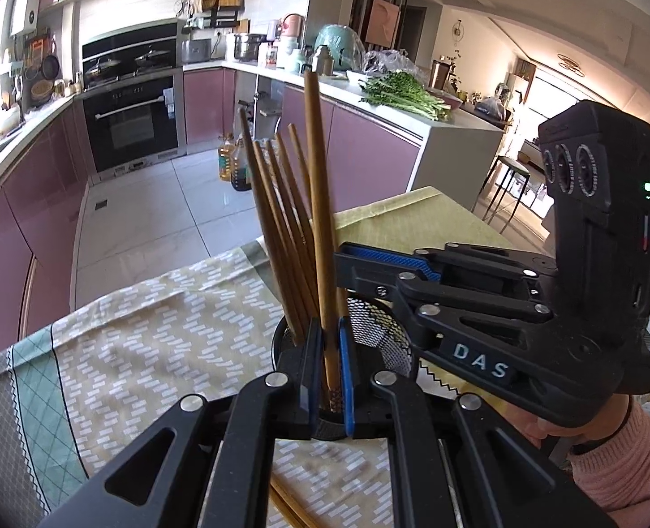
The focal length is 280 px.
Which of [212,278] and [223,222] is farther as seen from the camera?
[223,222]

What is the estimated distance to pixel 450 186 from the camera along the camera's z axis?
2.926 feet

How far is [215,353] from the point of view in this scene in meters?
0.237

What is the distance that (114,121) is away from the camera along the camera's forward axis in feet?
4.614

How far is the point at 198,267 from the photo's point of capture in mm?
306

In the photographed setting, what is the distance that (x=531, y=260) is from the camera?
132mm

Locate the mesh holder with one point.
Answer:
(385, 333)

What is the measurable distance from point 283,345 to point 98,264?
154.0 cm

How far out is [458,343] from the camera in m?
0.086

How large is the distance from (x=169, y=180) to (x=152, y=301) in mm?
1873

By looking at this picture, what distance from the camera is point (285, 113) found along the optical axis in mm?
1207

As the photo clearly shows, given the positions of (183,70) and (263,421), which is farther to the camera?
(183,70)

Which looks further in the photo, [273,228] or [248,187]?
[248,187]

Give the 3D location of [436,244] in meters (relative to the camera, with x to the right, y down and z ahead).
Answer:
(0.168, -0.028, 0.392)

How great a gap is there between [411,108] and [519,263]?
0.748m

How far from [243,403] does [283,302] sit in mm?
94

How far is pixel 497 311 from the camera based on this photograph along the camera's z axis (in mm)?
93

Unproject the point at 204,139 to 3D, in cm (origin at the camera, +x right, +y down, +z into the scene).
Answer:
(-102.6, -105.0, 200.6)
